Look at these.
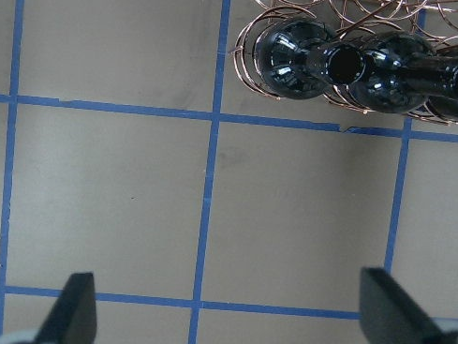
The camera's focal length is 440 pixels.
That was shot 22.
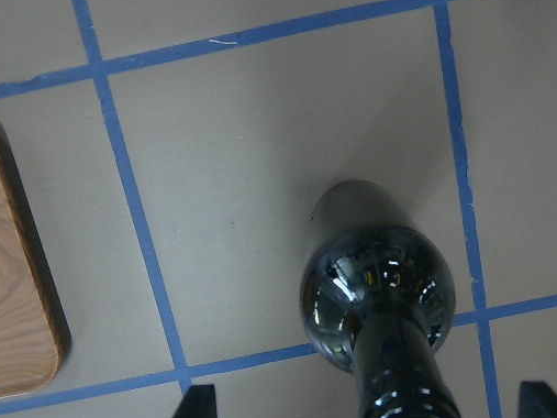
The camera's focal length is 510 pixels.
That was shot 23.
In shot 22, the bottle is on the right.
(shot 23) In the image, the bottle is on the right.
